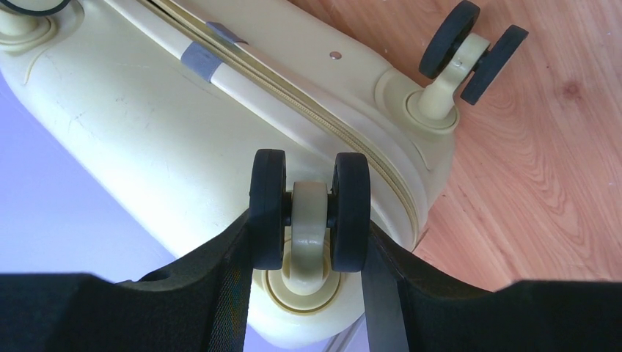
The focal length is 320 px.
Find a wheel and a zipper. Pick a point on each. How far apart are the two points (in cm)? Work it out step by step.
Wheel: pixel (350, 198), depth ≈ 11.9 cm
Zipper: pixel (229, 53), depth ≈ 23.1 cm
Offset in the image plane ≈ 12.6 cm
Depth offset = 23.1 − 11.9 = 11.2 cm
Distance = √(offset in the image plane² + depth offset²) = √(12.6² + 11.2²) = 16.9 cm
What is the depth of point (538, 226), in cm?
34.2
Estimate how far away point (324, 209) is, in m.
0.128
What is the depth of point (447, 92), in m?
0.225
